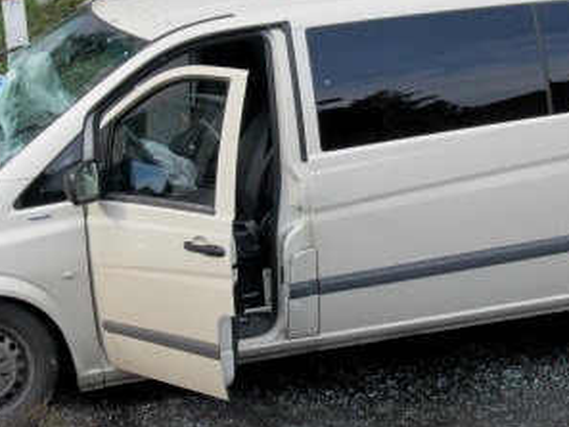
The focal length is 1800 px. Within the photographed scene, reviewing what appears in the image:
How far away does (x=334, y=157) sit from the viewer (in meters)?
8.34

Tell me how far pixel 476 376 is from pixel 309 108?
5.48ft

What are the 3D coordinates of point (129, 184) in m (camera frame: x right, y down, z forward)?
(-0.72, -0.13, 8.34)

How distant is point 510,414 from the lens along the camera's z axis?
28.0ft

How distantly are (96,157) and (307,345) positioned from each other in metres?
1.35

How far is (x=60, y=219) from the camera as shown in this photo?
8.31 m

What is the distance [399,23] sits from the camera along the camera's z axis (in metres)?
8.49

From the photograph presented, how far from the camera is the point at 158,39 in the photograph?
839 centimetres

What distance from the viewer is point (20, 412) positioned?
27.7ft

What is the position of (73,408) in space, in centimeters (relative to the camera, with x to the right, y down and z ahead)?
(-101, 93, 863)

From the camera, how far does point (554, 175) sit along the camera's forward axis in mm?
8591

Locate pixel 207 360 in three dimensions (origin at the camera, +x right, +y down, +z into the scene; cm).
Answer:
(-35, 67, 815)

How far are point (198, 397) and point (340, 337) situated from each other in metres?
0.77

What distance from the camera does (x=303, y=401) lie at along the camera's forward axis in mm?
8739

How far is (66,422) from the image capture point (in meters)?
8.48

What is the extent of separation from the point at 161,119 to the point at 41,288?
967mm

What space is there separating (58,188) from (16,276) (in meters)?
0.45

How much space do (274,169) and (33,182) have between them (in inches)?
44.0
